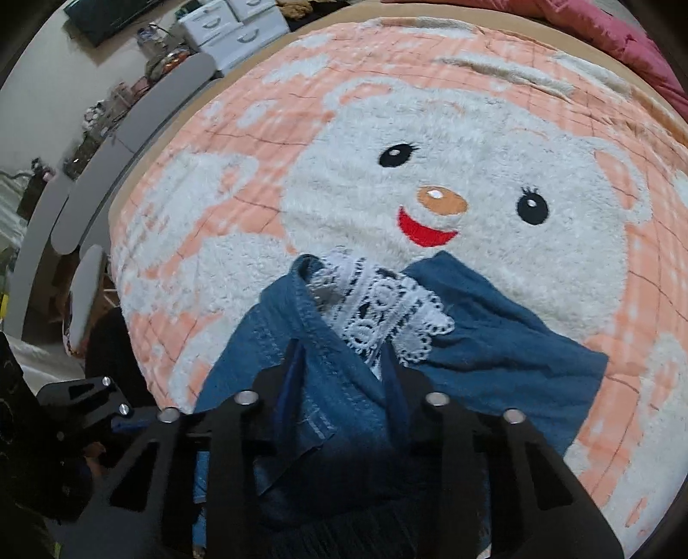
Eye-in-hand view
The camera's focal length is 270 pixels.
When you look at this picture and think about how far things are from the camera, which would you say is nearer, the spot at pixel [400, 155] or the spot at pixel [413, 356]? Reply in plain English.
Looks like the spot at pixel [413, 356].
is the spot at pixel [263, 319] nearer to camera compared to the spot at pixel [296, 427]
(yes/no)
no
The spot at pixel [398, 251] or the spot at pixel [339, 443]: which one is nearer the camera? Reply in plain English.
The spot at pixel [339, 443] is closer to the camera.
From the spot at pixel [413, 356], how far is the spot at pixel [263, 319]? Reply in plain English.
It comes to 74mm.
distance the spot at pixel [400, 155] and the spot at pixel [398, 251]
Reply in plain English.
~89mm
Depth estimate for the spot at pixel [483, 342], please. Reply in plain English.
Roughly 101mm.
